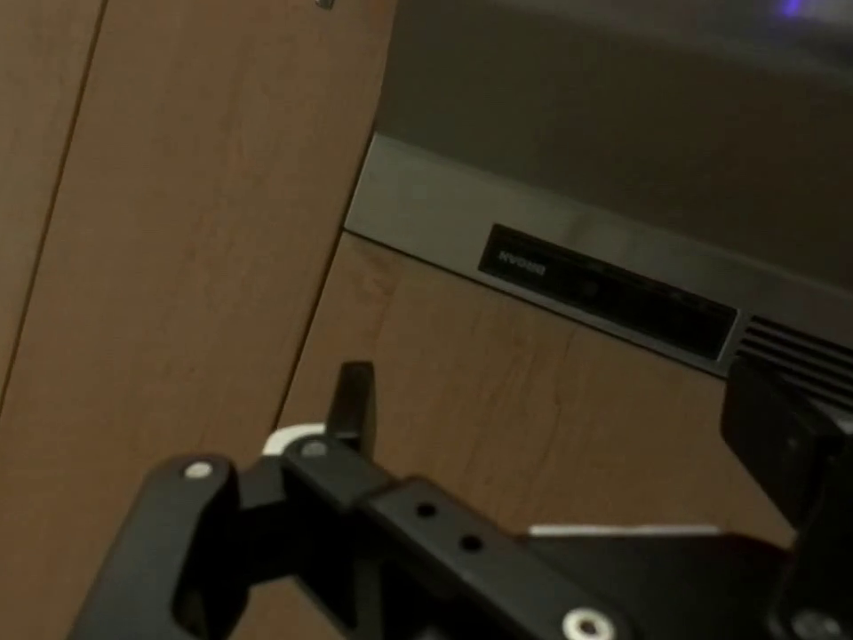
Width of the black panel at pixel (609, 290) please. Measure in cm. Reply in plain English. The black panel at pixel (609, 290) measures 3.0 centimeters across.
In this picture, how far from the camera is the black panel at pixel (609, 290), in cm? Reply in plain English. The distance from the camera to the black panel at pixel (609, 290) comes out to 36.7 centimeters.
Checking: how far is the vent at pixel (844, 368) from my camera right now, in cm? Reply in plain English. In camera coordinates, the vent at pixel (844, 368) has a depth of 32.8 centimeters.
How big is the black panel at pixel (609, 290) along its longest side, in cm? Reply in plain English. Measured end to end, the black panel at pixel (609, 290) is approximately 14.2 centimeters.
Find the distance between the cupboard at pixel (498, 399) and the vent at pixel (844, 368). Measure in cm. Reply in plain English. The distance from the cupboard at pixel (498, 399) to the vent at pixel (844, 368) is 18.2 centimeters.
